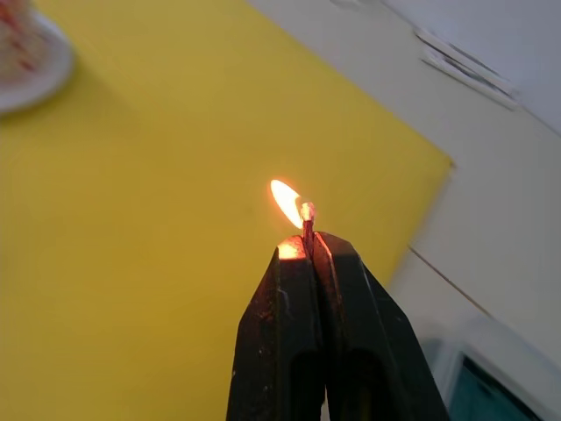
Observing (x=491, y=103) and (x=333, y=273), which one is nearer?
(x=333, y=273)

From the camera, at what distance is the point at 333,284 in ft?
0.227

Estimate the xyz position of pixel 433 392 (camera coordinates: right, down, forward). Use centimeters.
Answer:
(2.5, 3.0, 5.5)

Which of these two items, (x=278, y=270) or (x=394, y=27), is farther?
(x=394, y=27)

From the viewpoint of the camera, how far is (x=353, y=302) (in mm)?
65

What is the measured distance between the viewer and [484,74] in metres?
0.501

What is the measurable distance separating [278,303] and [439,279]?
0.247 meters

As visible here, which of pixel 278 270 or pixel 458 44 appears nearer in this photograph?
pixel 278 270

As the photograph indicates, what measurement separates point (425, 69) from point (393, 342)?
0.504 metres

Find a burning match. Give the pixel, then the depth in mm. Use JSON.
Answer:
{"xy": [307, 217], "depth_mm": 108}

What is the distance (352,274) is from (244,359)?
0.089 ft

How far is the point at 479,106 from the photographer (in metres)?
0.473

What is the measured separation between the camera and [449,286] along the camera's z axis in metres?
0.272

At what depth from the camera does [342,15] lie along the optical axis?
475 millimetres

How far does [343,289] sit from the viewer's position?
2.64 inches

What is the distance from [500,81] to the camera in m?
0.499

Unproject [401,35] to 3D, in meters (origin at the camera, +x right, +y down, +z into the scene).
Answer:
(0.181, -0.259, 0.505)

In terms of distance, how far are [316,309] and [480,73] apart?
0.567m
